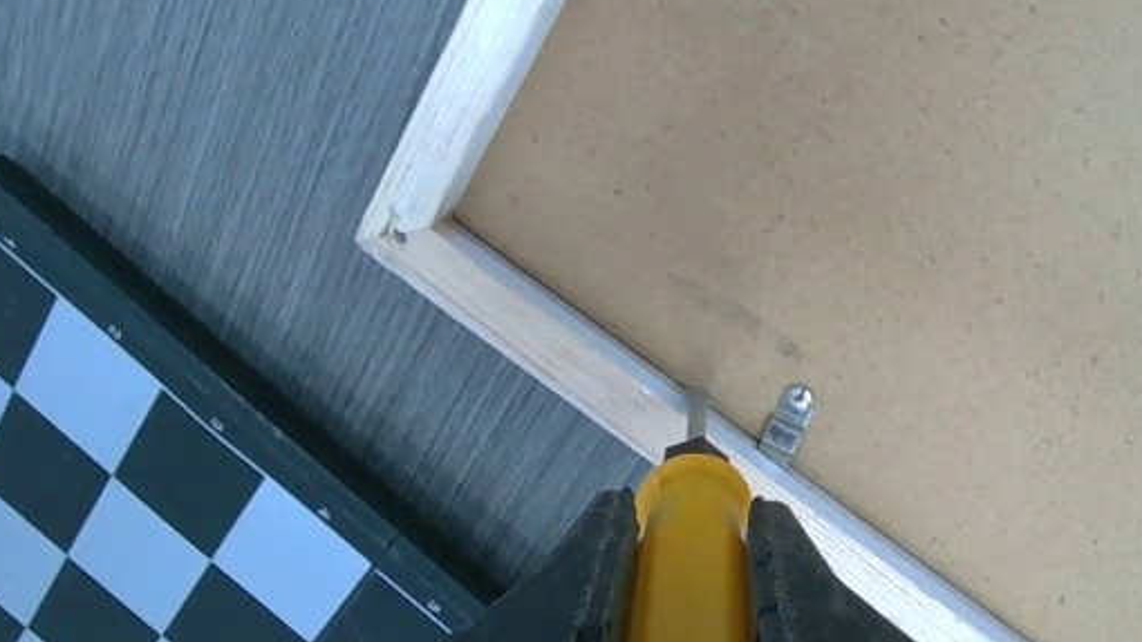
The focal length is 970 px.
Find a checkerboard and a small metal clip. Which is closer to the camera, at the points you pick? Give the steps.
Checkerboard: at (59, 511), depth: about 27.0 cm
Small metal clip: at (784, 428), depth: about 22.2 cm
Depths: 22.2 < 27.0
Closer to the camera: small metal clip
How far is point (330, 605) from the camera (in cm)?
25.7
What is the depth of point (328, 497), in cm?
24.6
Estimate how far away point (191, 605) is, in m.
0.269
